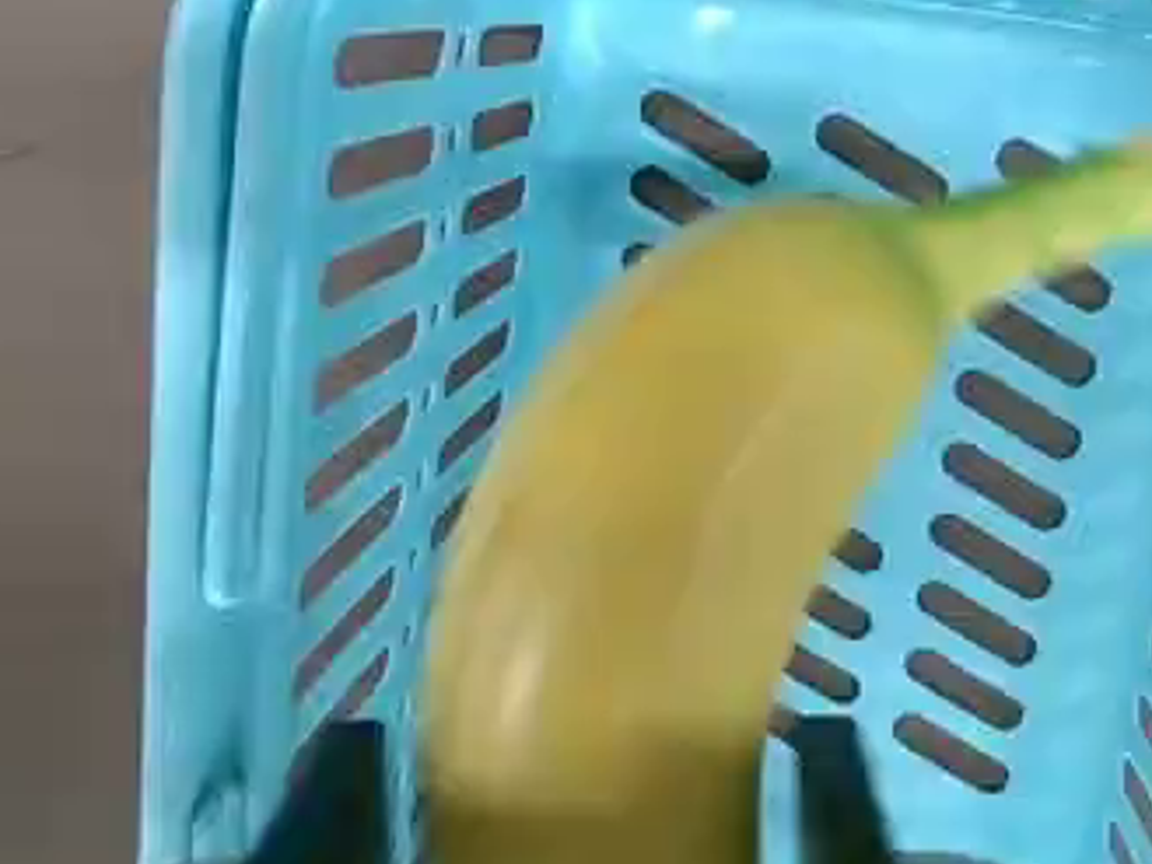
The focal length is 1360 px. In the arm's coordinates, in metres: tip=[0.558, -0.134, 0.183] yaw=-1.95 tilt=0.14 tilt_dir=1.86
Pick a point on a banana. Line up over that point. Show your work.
Banana: pixel (695, 445)
Spot straight below the gripper: (599, 770)
Offset right in the image ~ 0.012 m
Offset up in the image ~ 0.041 m
Image right, in the arm's axes = (cos(yaw), sin(yaw)) = (cos(-1.95), sin(-1.95)) = (-0.370, -0.929)
Image up, in the arm's axes = (-sin(yaw), cos(yaw)) = (0.929, -0.370)
Move = offset right * image right + offset up * image up = 0.012 * (-0.370, -0.929) + 0.041 * (0.929, -0.370) = (0.034, -0.026) m
New position = tip + move = (0.558, -0.134) + (0.034, -0.026) = (0.592, -0.160) m
Distance to move = sqrt(0.034**2 + (-0.026)**2) = 0.043 m
Lined up before moving (within 0.02 m)? 0.043 >= 0.02, so no
